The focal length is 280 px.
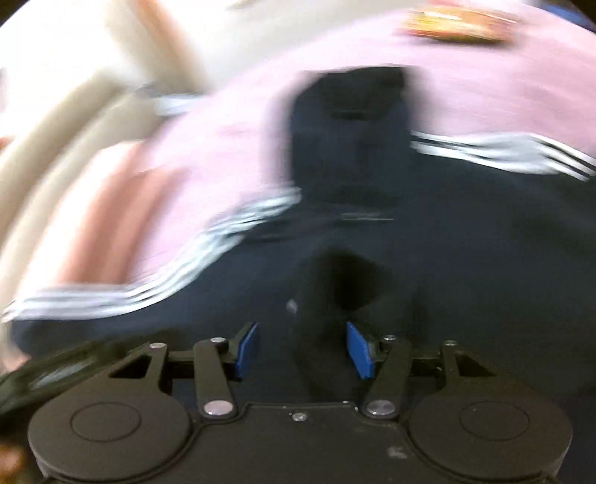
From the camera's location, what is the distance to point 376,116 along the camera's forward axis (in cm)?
29.3

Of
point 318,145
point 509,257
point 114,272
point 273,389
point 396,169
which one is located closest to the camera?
point 509,257

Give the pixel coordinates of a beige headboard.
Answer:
(75, 93)

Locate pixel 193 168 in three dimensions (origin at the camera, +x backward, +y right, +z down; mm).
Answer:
(-593, -247, -216)

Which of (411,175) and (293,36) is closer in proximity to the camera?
(411,175)

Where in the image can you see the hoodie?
(447,261)

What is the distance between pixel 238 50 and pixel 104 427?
6.550 ft

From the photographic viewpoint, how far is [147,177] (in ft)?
1.879

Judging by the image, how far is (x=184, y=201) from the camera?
510mm

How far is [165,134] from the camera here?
1.107m

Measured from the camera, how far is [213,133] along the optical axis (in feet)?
2.194

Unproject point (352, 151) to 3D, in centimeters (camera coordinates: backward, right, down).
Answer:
(-28.9, 5.9, -12.1)

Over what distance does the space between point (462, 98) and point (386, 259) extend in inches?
10.82

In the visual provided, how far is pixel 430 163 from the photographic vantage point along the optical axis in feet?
0.773

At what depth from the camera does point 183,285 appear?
342mm

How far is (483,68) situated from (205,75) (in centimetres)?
188.8

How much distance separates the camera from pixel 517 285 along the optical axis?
5.75 inches

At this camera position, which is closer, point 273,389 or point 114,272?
point 273,389

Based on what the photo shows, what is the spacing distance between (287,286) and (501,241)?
0.187 m
